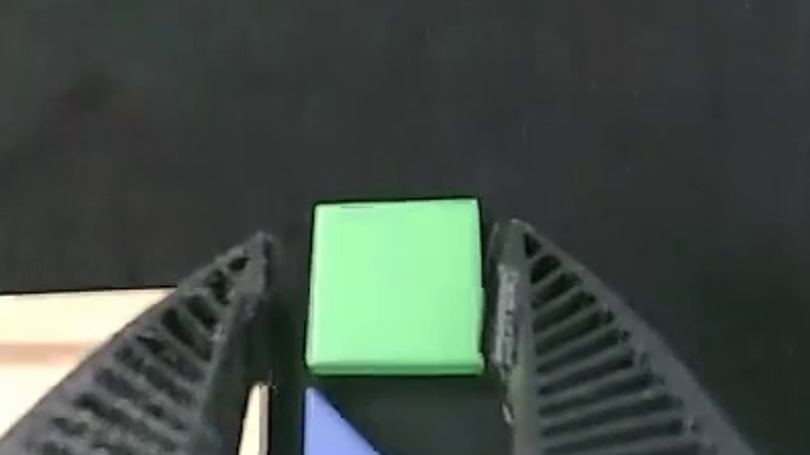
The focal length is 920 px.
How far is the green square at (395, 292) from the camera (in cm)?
19.0
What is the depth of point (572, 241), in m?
0.202
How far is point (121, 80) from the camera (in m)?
0.230
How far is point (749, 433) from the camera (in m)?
0.182
